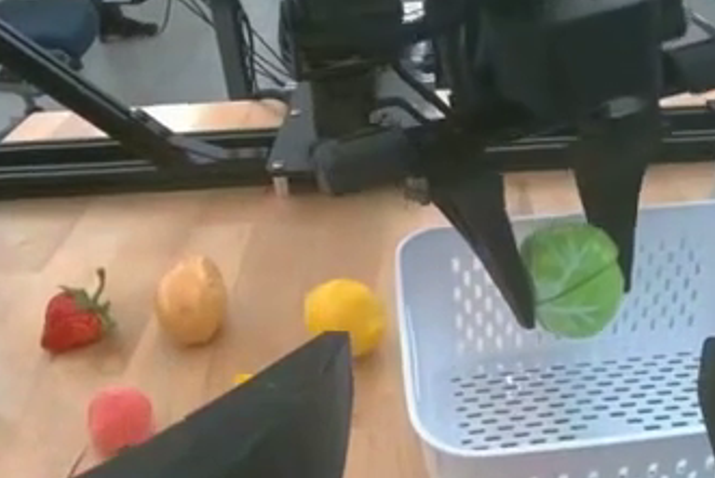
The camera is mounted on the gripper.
To get my fingers lined up with the small round red toy fruit at pixel 122,407, which way and how far do I move sideways? 18.0 cm left
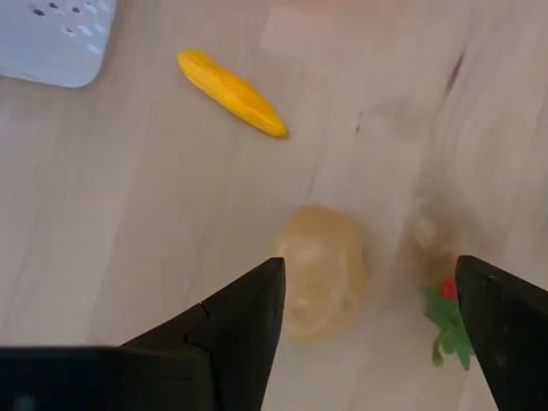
To get my fingers lined up with the tan potato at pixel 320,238, which way and how far do I move sideways? 1.3 cm left
